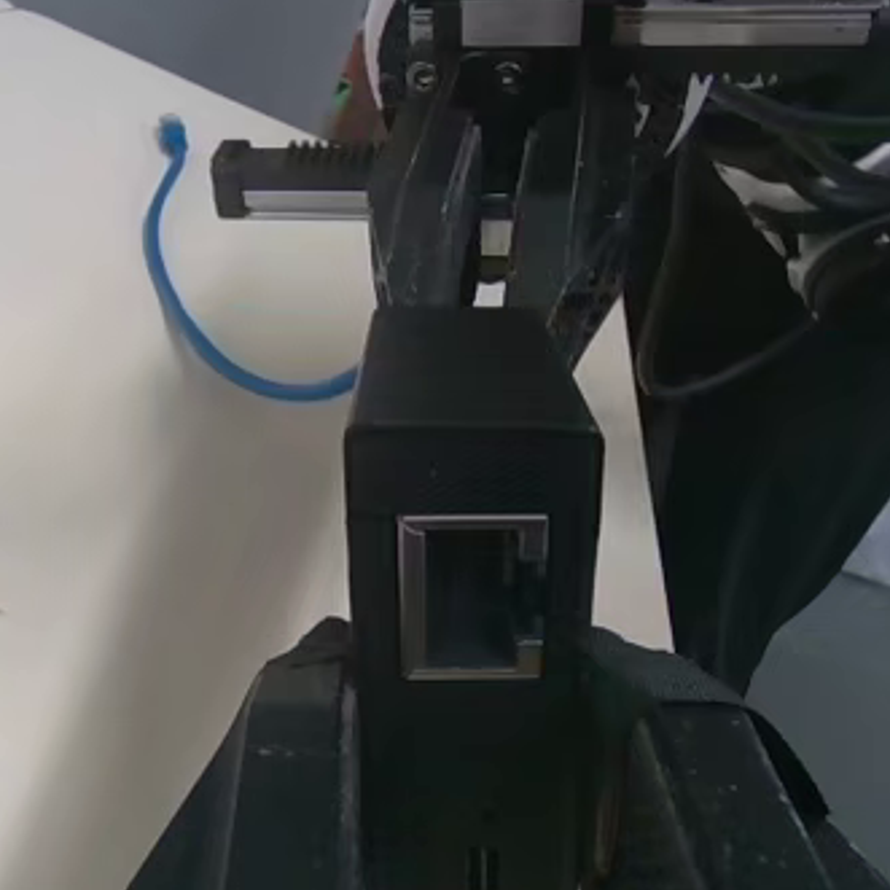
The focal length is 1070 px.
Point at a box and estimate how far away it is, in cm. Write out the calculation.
Pixel: (479, 598)
Endpoints: (356, 654), (582, 654)
Size in pixels = 582 − 356 = 226 px
Actual size ≈ 1.8 cm
Distance from the camera = focal length × actual size / size in pixels = 1070 × 1.8 / 226 = 8.5 cm
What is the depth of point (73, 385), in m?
0.290
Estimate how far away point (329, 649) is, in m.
0.094
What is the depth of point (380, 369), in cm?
10.1
